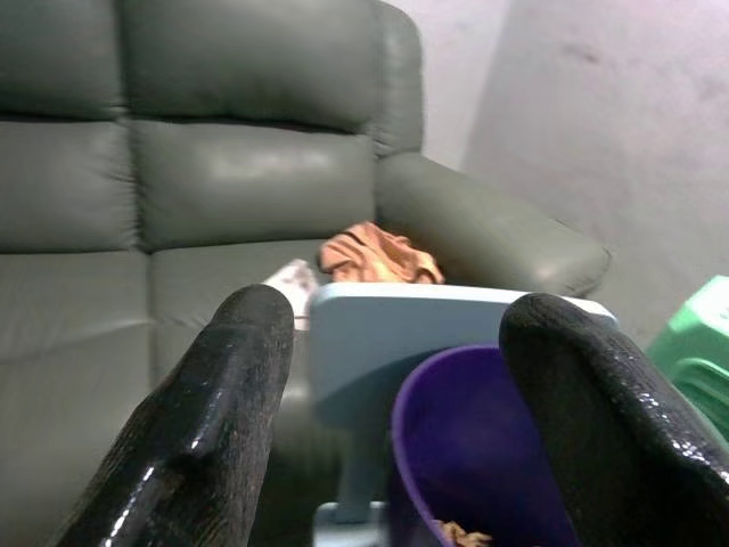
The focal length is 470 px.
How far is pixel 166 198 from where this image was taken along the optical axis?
2.938ft

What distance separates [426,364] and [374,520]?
0.29m

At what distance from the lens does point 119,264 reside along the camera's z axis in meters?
0.84

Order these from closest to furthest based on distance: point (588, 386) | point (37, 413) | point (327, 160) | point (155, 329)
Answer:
point (588, 386) → point (37, 413) → point (155, 329) → point (327, 160)

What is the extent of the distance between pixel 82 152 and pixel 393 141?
2.211 feet

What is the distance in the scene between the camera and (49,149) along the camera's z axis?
2.741 feet

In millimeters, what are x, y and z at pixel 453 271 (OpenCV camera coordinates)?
(167, -4, 914)

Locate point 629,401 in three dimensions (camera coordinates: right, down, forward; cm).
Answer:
(3.5, 1.7, 6.2)

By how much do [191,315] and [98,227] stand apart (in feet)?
0.98

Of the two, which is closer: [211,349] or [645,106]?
[211,349]

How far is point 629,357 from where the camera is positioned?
68 mm

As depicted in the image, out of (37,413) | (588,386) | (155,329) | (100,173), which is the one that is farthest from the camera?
(100,173)

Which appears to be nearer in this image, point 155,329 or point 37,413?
point 37,413

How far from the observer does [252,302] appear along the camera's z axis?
9.1cm

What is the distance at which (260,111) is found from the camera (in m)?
0.96

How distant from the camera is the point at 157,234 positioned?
0.90 m

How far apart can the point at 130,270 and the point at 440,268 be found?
59.0 cm

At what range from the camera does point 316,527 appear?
0.60 meters

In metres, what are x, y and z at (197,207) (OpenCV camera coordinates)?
(-0.339, -0.130, 0.906)

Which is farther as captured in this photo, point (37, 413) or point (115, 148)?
point (115, 148)

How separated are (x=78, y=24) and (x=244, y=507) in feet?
3.36

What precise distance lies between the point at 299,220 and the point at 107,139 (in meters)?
0.40

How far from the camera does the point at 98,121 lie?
2.860ft
